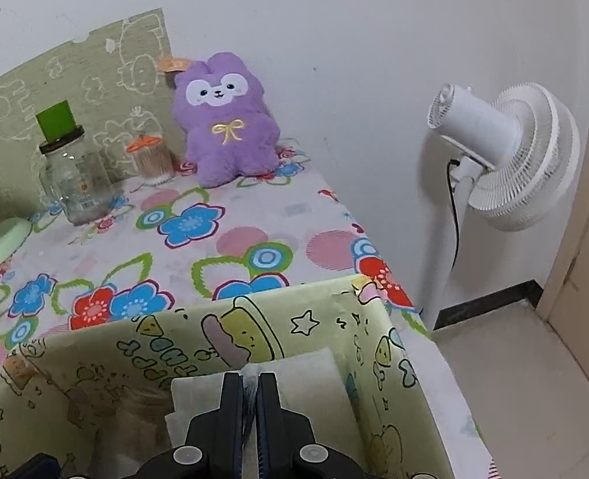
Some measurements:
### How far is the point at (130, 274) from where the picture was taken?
Around 35 centimeters.

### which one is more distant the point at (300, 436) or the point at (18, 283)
The point at (18, 283).

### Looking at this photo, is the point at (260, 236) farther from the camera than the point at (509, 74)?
No.

